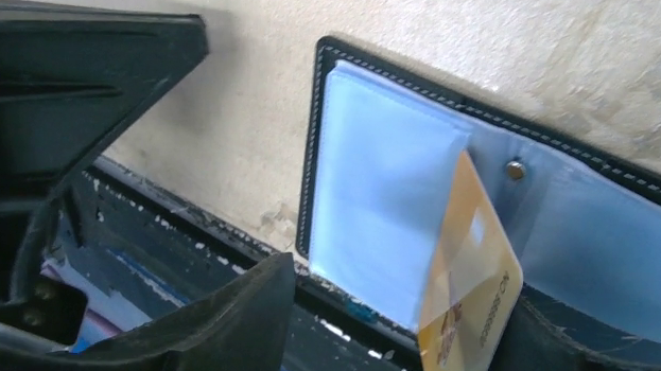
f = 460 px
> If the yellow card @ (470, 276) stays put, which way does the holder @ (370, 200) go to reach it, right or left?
Right
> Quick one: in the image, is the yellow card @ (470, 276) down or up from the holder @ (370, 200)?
Down
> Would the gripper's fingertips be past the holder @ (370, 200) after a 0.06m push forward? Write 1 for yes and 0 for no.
1
